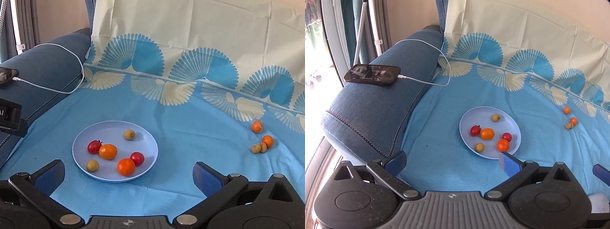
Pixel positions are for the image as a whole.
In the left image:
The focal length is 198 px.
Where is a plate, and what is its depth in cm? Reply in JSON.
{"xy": [115, 128], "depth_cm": 51.1}
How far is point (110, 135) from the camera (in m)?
0.49
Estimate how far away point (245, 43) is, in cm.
61.3
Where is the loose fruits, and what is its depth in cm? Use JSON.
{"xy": [262, 145], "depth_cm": 45.3}
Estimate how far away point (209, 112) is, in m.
0.60
